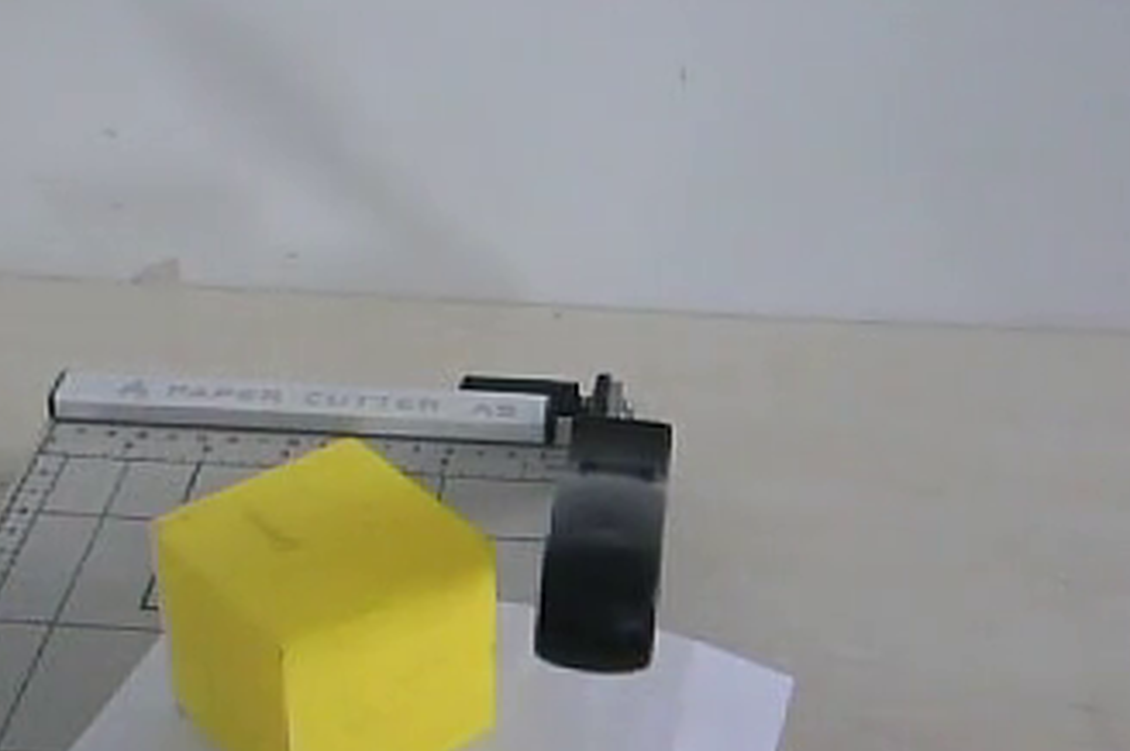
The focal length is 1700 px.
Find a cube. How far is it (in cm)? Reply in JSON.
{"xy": [332, 628], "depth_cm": 39.1}
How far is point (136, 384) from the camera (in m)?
0.571
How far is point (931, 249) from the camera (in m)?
0.665
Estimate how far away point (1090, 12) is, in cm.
60.1
